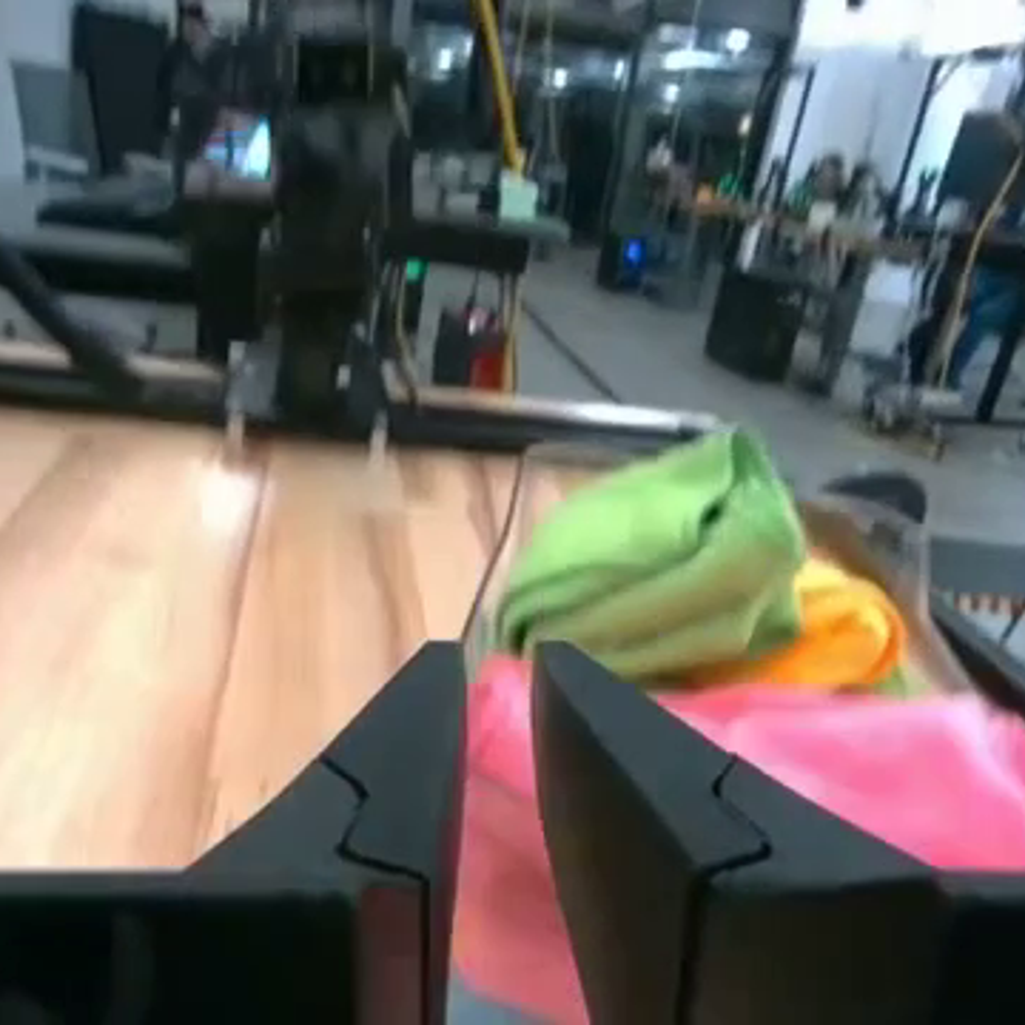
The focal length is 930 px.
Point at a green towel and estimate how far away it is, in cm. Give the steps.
Location: (653, 570)
Edge pixels: (504, 598), (801, 530)
Apparent size = sqrt((801 - 504)^2 + (598 - 530)^2) = 305 px
Actual size ≈ 9.9 cm
Depth = focal length * actual size / apparent size = 930 * 9.9 / 305 = 30.2 cm
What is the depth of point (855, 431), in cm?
401.4
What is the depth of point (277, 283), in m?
0.664
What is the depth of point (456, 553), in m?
0.554
